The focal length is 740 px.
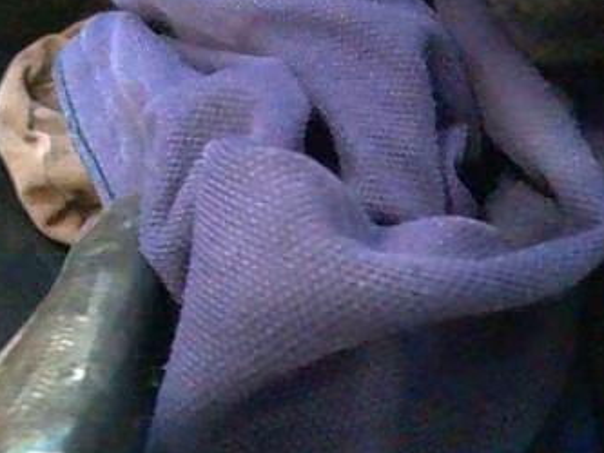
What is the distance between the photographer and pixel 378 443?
7.0cm

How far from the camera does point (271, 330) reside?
6.1cm

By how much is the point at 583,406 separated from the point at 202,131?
0.176ft

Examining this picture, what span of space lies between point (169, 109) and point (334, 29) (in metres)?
0.021

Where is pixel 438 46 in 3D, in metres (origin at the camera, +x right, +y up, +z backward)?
(0.016, 0.021, -0.084)

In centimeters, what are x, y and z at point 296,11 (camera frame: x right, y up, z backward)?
(-0.1, 2.6, -8.9)

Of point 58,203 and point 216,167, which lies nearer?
point 216,167

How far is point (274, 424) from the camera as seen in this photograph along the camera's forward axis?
68 mm

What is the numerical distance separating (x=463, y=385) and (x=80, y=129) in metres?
0.083

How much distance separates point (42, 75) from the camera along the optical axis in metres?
0.288

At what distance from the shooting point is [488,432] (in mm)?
75

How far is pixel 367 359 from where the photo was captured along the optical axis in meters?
0.067

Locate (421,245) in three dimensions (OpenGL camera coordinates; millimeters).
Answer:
(11, -2, -67)

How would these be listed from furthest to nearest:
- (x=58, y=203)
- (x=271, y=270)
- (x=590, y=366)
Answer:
(x=58, y=203) → (x=590, y=366) → (x=271, y=270)

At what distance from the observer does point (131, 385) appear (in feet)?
0.216

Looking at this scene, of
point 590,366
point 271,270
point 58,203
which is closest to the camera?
point 271,270

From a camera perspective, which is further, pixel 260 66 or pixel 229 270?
pixel 260 66

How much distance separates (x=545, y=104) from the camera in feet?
0.270

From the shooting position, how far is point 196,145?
81mm

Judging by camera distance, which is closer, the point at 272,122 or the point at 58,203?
the point at 272,122
